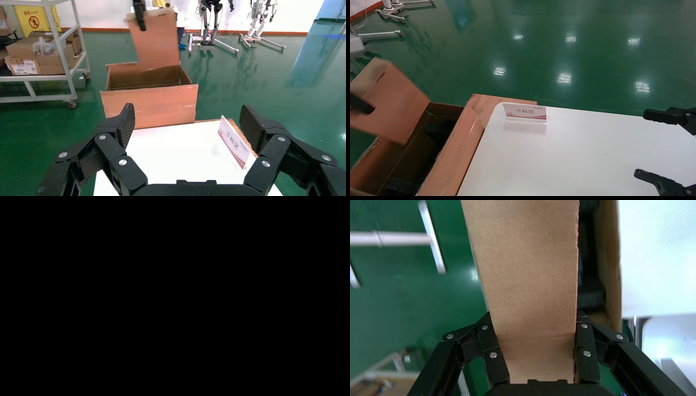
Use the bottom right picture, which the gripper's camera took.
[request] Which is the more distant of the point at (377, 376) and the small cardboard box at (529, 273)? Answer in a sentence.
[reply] Of the point at (377, 376) and the small cardboard box at (529, 273), the more remote from the camera is the point at (377, 376).
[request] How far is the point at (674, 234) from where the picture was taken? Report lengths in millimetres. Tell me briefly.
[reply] The point at (674, 234) sits 452 mm from the camera.
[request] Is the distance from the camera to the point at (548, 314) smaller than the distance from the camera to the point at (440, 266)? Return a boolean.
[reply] true
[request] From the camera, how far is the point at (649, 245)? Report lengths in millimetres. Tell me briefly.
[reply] The point at (649, 245) is at a depth of 476 mm.
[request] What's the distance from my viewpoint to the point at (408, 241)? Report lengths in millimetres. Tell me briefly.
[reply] The camera depth at the point at (408, 241) is 1212 mm.
